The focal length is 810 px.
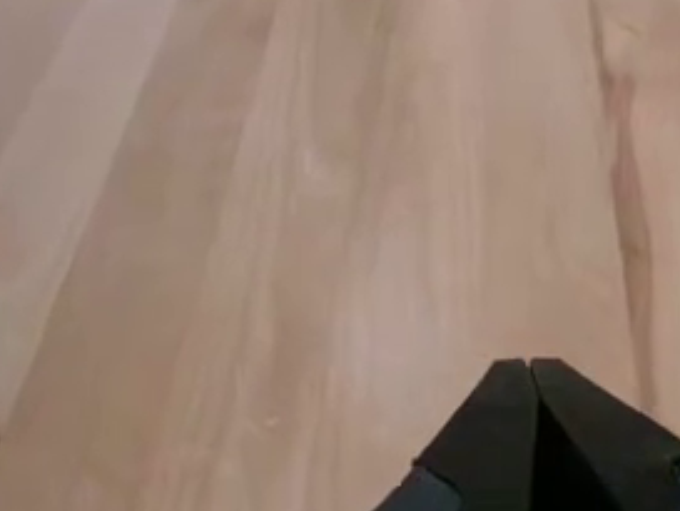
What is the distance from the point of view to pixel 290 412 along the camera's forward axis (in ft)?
0.791

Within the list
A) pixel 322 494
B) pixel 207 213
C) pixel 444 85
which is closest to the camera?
pixel 322 494

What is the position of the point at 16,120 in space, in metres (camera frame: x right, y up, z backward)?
(-0.129, 0.054, -0.345)

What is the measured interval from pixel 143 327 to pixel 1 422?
1.90 inches

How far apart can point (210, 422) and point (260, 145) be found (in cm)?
11.8

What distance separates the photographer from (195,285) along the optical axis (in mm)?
277

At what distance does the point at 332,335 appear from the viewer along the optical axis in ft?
0.842

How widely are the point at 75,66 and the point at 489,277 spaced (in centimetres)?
21.0

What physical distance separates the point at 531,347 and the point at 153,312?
12.2 cm

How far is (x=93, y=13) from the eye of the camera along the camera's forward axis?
1.275 feet

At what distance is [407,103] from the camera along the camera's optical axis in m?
0.322

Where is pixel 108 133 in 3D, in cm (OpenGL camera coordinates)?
(-8.9, 4.8, -33.2)

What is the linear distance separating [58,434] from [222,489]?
0.055m

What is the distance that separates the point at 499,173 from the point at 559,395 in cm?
21.0

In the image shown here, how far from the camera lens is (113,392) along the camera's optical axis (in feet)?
0.835

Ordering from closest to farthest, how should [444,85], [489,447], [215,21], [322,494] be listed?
[489,447] → [322,494] → [444,85] → [215,21]

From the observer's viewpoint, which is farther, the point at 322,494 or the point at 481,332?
the point at 481,332

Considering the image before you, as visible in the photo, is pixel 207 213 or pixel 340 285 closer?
pixel 340 285

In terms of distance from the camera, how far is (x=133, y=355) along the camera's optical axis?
0.263 m

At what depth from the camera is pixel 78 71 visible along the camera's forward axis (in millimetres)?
361

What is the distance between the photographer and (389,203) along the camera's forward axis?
289 mm

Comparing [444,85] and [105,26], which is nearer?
[444,85]

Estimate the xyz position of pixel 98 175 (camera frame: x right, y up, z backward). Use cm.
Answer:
(-8.9, 3.0, -31.8)
